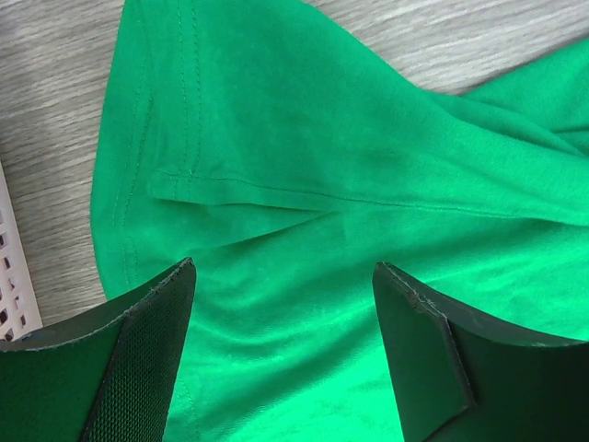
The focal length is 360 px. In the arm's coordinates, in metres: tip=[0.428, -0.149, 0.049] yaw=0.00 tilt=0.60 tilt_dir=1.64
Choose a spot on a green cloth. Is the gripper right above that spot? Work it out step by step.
Green cloth: pixel (269, 154)
Where the gripper would land: (290, 243)
Gap right in the image ≈ -0.010 m
Gap up in the image ≈ 0.043 m
Image right, in the arm's axes = (cos(yaw), sin(yaw)) = (cos(0.00), sin(0.00)) = (1.000, 0.000)
Image up, in the arm's axes = (-sin(yaw), cos(yaw)) = (0.000, 1.000)
Move = gap right × image right + gap up × image up = -0.010 × (1.000, 0.000) + 0.043 × (0.000, 1.000) = (-0.010, 0.043) m
Goal = tip + move = (0.428, -0.149) + (-0.010, 0.043) = (0.418, -0.106) m
Length of the move = √((-0.010)² + 0.043²) = 0.044 m
Lined up (within 0.02 m)? 0.044 ≥ 0.02, so no
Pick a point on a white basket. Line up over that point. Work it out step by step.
White basket: pixel (19, 310)
Where the gripper would land: (290, 243)
Gap right in the image ≈ -0.131 m
Gap up in the image ≈ -0.030 m
Image right, in the arm's axes = (cos(yaw), sin(yaw)) = (cos(0.00), sin(0.00)) = (1.000, 0.000)
Image up, in the arm's axes = (-sin(yaw), cos(yaw)) = (0.000, 1.000)
Move = gap right × image right + gap up × image up = -0.131 × (1.000, 0.000) + (-0.030) × (0.000, 1.000) = (-0.131, -0.030) m
Goal = tip + move = (0.428, -0.149) + (-0.131, -0.030) = (0.297, -0.179) m
Length of the move = √((-0.131)² + (-0.030)²) = 0.134 m
Lined up to begin with (within 0.02 m)? 0.134 ≥ 0.02, so no
